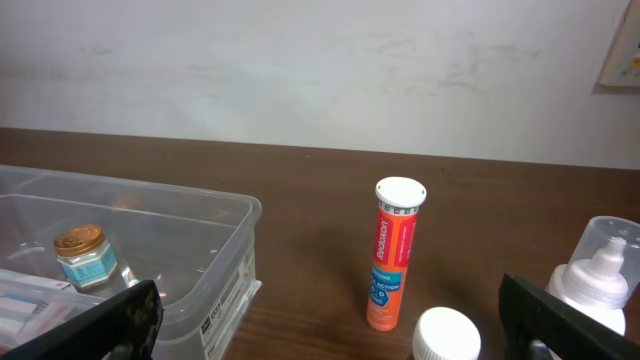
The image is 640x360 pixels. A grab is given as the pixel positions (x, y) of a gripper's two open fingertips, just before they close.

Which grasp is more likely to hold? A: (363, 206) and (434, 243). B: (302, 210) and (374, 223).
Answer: A

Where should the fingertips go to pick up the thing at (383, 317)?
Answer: [[358, 216], [435, 230]]

